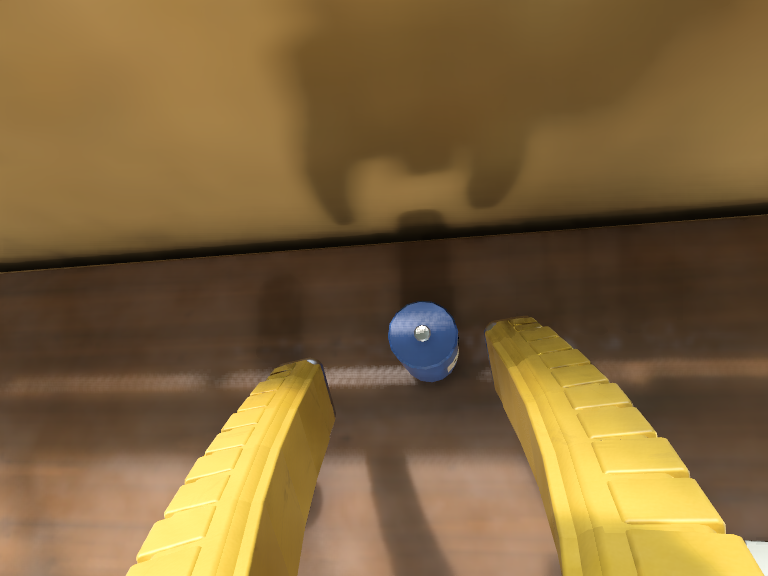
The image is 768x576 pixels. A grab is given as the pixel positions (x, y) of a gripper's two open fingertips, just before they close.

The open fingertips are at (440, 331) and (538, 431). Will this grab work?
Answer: No

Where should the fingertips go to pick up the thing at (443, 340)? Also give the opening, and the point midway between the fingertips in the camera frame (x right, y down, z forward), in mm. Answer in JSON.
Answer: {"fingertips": [[377, 362], [476, 329]], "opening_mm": 55, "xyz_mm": [23, 31, 219]}

